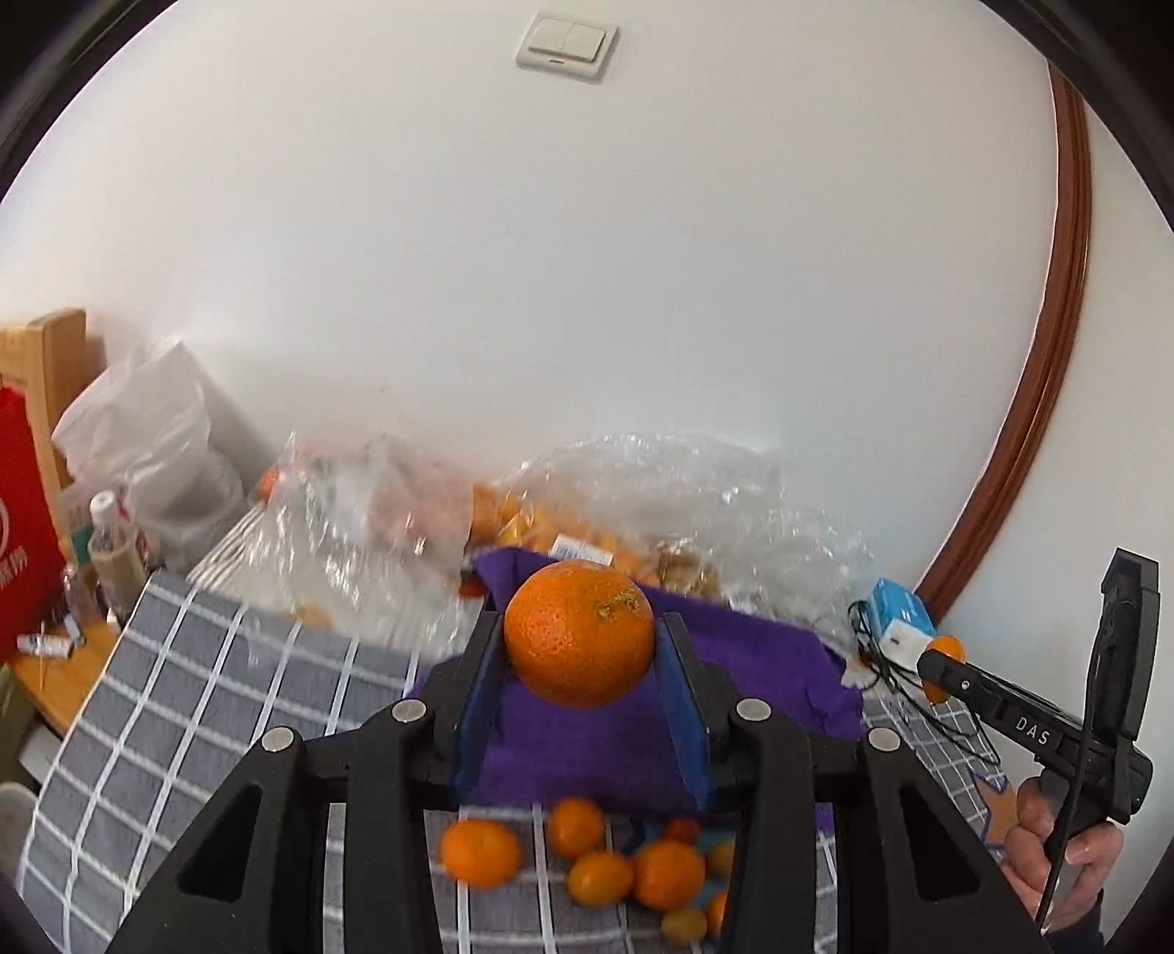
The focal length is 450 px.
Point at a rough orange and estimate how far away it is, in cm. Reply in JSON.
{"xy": [578, 632], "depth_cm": 10.2}
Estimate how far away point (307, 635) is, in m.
0.252
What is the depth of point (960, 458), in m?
0.518
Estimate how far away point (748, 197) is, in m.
0.365
